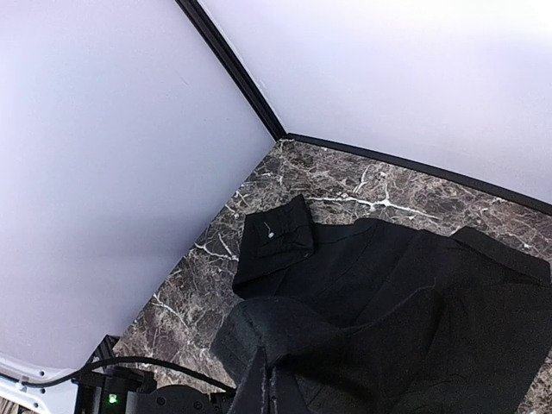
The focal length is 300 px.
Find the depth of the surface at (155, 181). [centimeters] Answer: 63.5 centimeters
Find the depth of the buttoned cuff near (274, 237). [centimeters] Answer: 56.2 centimeters
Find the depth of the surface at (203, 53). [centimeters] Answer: 60.7 centimeters
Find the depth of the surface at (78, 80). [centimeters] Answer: 45.5 centimeters
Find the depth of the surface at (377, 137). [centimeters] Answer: 55.0 centimeters
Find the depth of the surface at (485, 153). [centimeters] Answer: 37.7 centimeters
